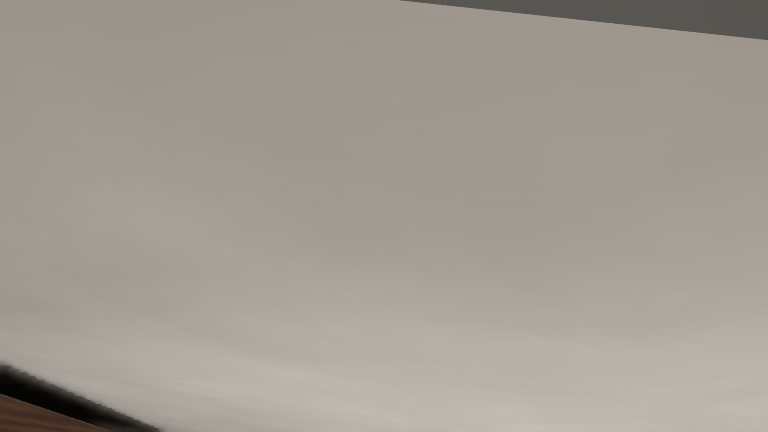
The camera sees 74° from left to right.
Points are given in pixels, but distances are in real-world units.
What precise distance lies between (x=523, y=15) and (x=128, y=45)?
0.509 ft

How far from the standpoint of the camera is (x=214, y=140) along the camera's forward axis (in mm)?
255

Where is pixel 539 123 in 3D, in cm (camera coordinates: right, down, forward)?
(6.6, -3.9, 21.5)

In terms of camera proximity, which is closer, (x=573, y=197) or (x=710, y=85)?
(x=710, y=85)

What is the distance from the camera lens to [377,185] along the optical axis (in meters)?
0.27

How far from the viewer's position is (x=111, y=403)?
47.24 inches

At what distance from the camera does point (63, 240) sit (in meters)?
0.39

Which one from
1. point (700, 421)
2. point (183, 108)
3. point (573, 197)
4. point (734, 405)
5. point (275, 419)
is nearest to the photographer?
point (183, 108)

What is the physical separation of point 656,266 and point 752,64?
0.16 meters

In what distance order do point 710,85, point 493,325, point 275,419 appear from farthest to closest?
1. point 275,419
2. point 493,325
3. point 710,85

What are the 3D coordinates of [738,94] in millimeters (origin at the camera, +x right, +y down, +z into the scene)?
(132, -45, 189)

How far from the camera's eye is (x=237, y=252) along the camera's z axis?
36.8 centimetres

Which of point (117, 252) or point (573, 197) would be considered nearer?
point (573, 197)

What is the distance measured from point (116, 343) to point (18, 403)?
434mm

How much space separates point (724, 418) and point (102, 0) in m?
0.72

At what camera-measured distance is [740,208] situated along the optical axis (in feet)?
0.81

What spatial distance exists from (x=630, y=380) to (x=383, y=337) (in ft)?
0.84

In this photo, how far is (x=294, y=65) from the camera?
204 mm

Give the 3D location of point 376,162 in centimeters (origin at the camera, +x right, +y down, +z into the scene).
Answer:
(-0.4, -2.7, 25.3)

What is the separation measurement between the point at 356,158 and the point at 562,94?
0.10 meters

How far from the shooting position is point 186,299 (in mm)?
473

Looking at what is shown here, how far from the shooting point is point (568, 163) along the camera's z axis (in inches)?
9.26
